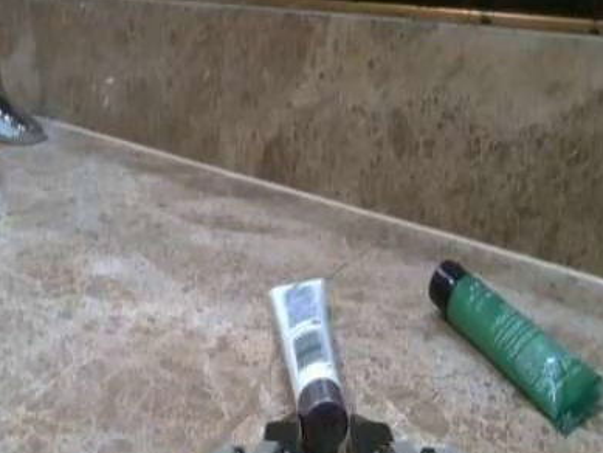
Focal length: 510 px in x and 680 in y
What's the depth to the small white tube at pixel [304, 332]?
About 25.8 centimeters from the camera.
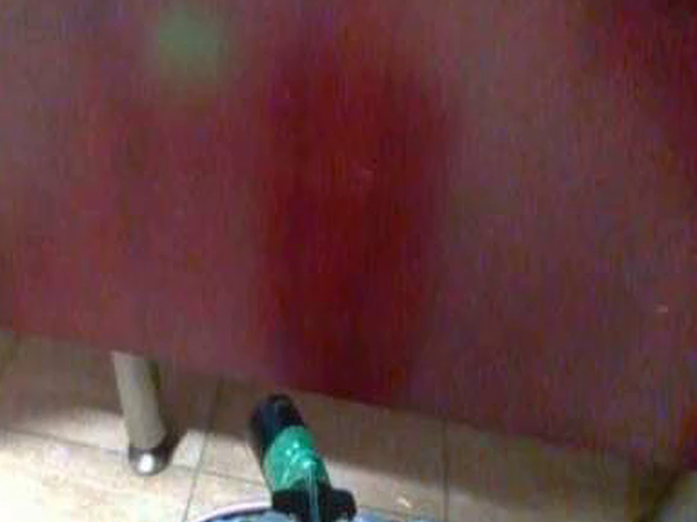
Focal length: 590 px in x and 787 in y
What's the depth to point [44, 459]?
About 69.2 centimeters from the camera.
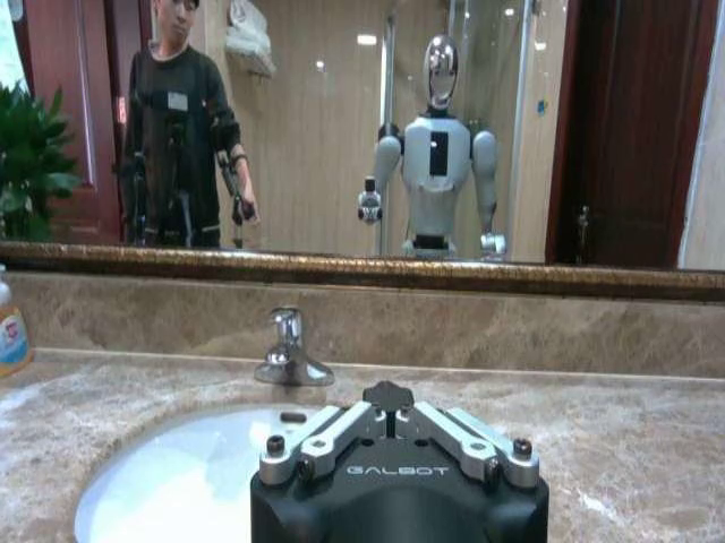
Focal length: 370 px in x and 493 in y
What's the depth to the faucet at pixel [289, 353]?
About 61.7 centimeters from the camera.
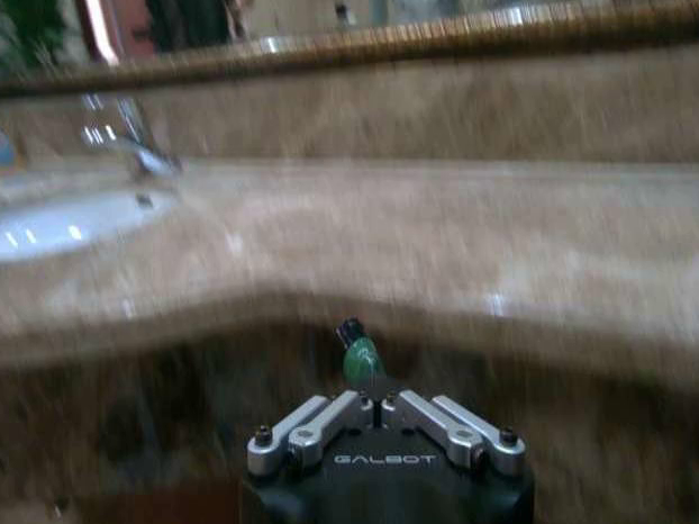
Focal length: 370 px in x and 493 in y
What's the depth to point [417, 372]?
About 27.0 centimeters from the camera.
